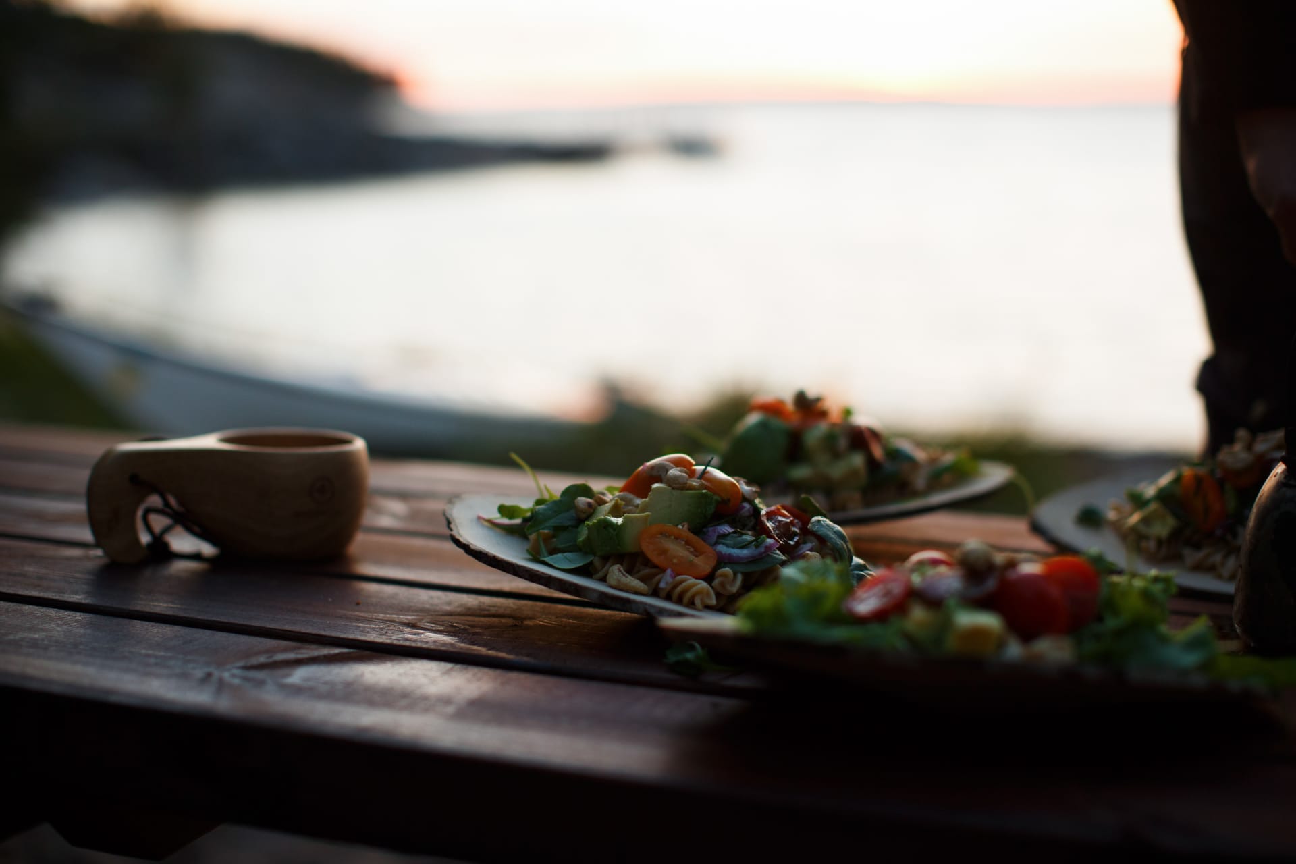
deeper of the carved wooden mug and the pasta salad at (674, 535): the carved wooden mug
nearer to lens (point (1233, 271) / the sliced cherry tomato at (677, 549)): the sliced cherry tomato at (677, 549)
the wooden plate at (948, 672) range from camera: 23.6 inches
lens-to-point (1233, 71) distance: 30.9 inches
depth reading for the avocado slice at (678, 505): 29.6 inches
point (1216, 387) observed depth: 38.6 inches
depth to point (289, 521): 35.0 inches
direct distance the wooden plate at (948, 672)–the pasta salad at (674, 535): 6.9 inches
